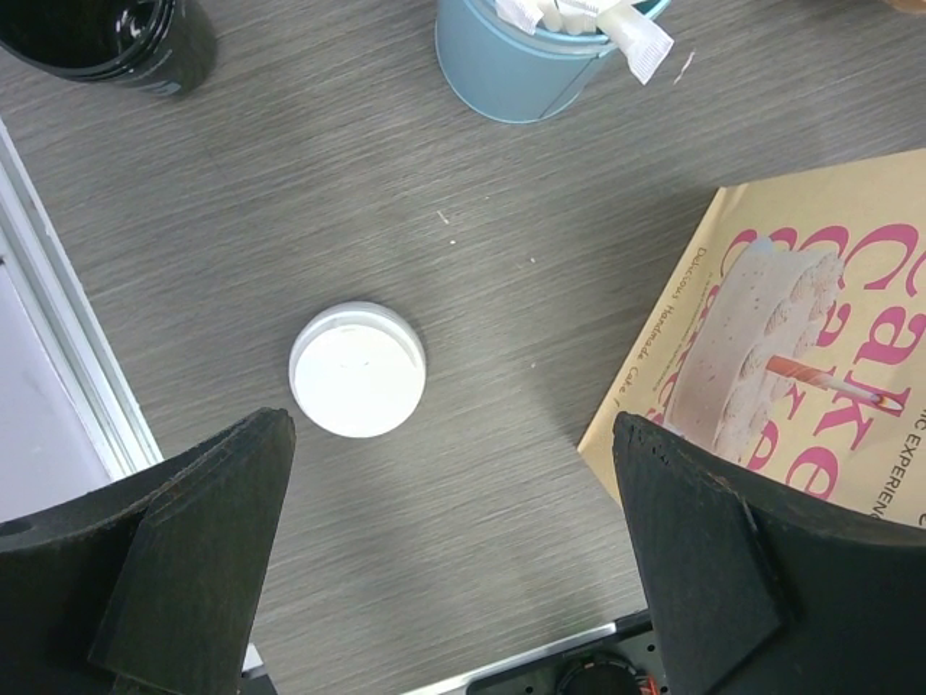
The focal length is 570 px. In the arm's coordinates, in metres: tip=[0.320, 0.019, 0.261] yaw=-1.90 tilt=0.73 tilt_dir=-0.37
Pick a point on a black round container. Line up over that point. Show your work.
Black round container: pixel (152, 47)
Going straight down, the gripper lands at: (444, 323)
Gap right in the image: about -0.139 m
Gap up in the image: about 0.144 m
Image right, in the arm's axes = (cos(yaw), sin(yaw)) = (cos(-1.90), sin(-1.90)) = (-0.323, -0.946)
Image up, in the arm's axes = (-sin(yaw), cos(yaw)) = (0.946, -0.323)
Move = gap right * image right + gap up * image up = -0.139 * (-0.323, -0.946) + 0.144 * (0.946, -0.323) = (0.181, 0.085) m
Target = tip + move = (0.320, 0.019) + (0.181, 0.085) = (0.501, 0.104) m
Length of the move = sqrt(0.181^2 + 0.085^2) = 0.200 m
Already lined up (within 0.02 m)? 0.200 >= 0.02, so no
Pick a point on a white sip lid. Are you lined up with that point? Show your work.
White sip lid: pixel (358, 369)
Going straight down, the gripper lands at: (444, 323)
Gap right in the image: about -0.055 m
Gap up in the image: about -0.026 m
Image right, in the arm's axes = (cos(yaw), sin(yaw)) = (cos(-1.90), sin(-1.90)) = (-0.323, -0.946)
Image up, in the arm's axes = (-sin(yaw), cos(yaw)) = (0.946, -0.323)
Move = gap right * image right + gap up * image up = -0.055 * (-0.323, -0.946) + (-0.026) * (0.946, -0.323) = (-0.007, 0.060) m
Target = tip + move = (0.320, 0.019) + (-0.007, 0.060) = (0.313, 0.079) m
Length of the move = sqrt((-0.007)^2 + 0.060^2) = 0.060 m
Lined up (within 0.02 m)? 0.060 >= 0.02, so no
